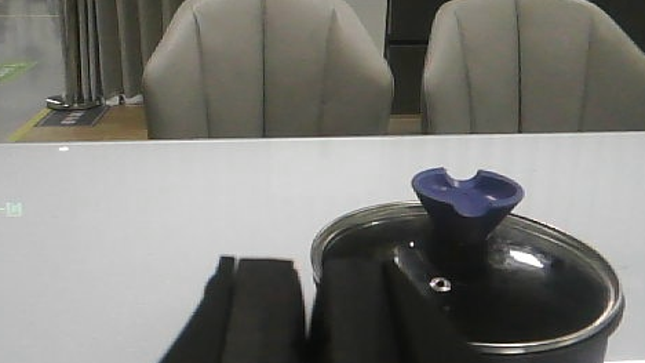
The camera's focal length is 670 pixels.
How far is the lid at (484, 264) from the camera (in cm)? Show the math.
Actual span ~ 16.9 cm
Opposite edges: (359, 210), (615, 321)
Span in the image = sqrt((615 - 359)**2 + (321 - 210)**2) = 279 px
Distance = focal length * actual span / span in the image = 670 * 16.9 / 279 = 40.6 cm
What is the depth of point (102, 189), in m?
0.71
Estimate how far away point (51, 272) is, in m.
0.55
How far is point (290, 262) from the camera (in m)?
0.11
